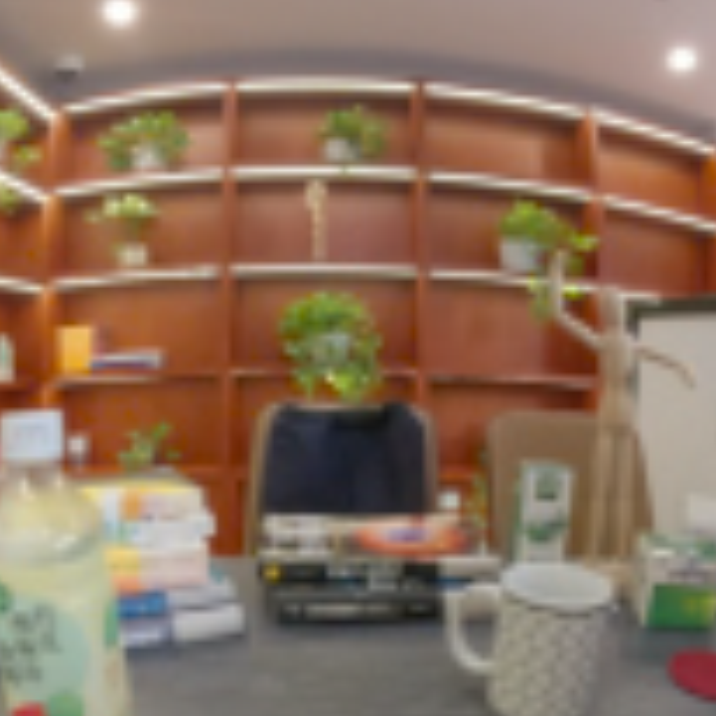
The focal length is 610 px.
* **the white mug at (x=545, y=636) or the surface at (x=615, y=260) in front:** The white mug at (x=545, y=636).
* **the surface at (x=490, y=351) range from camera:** 2.7 m.
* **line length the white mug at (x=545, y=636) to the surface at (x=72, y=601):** 0.3 m.
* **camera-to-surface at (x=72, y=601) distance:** 0.2 m.
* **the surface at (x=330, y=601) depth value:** 0.5 m.
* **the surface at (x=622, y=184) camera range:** 2.7 m.
